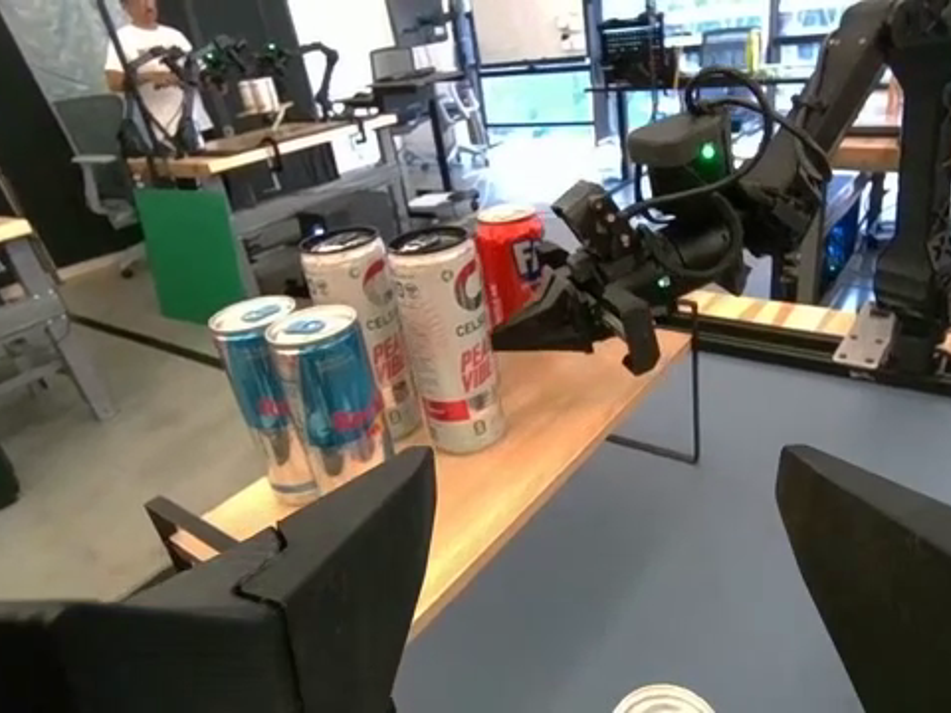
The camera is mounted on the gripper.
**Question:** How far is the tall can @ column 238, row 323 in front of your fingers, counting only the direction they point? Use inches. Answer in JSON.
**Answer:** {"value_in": 10.0}

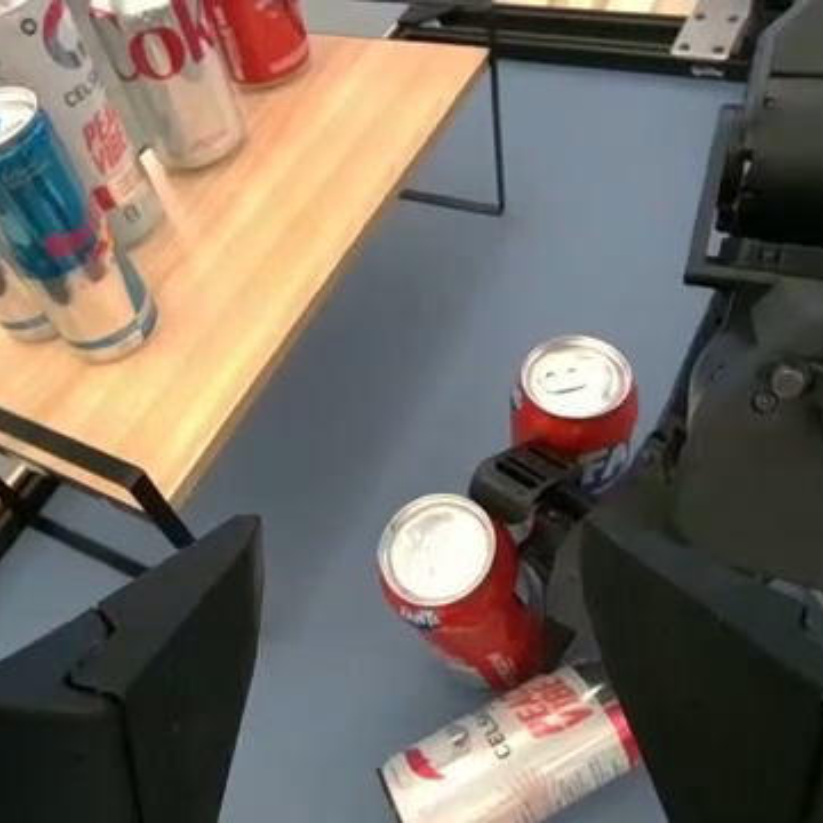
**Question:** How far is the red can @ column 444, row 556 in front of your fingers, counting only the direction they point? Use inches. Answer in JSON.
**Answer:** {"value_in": 6.9}

